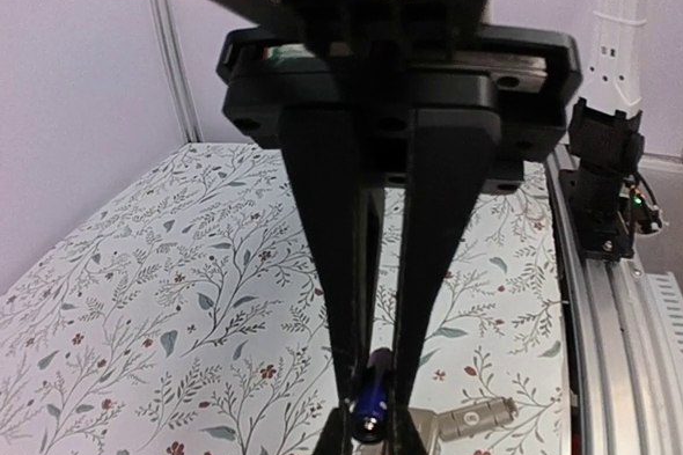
> gripper has to go right for the floral cloth at pixel (166, 366)?
no
> Along the direction of approach, how far does the floral cloth at pixel (166, 366) lie ahead of the tips? Use meters. Number only.
0.166
